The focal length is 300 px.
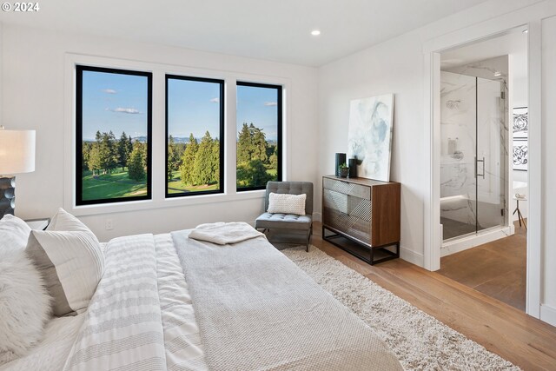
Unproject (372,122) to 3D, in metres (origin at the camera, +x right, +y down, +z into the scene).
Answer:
(1.17, -0.78, 3.72)

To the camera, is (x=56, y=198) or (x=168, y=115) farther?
(x=168, y=115)

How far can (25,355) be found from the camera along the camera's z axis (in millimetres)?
1041

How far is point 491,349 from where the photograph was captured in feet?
6.25

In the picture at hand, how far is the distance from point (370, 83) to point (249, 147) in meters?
1.92

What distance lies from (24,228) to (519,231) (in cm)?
572

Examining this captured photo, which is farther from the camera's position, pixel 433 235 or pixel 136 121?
pixel 136 121

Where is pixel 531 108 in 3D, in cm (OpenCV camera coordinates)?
(190, -58, 225)

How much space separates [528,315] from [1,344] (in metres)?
3.16

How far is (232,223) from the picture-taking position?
260 cm

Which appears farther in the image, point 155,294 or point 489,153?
point 489,153

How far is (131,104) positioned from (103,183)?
3.43 feet

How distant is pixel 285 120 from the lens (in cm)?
459

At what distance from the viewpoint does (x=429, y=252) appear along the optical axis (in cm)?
314

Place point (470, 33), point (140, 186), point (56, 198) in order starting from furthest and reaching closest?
point (140, 186) > point (56, 198) > point (470, 33)

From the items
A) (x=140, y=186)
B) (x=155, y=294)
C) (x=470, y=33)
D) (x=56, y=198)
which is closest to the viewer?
(x=155, y=294)

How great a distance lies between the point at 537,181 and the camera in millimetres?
2238

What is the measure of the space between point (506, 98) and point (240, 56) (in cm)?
373

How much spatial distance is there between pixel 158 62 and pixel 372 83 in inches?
105

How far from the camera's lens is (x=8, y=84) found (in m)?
3.02

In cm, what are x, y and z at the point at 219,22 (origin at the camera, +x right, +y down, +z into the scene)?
(-59, -165, 302)

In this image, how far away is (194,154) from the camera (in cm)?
420

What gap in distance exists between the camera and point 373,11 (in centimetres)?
278
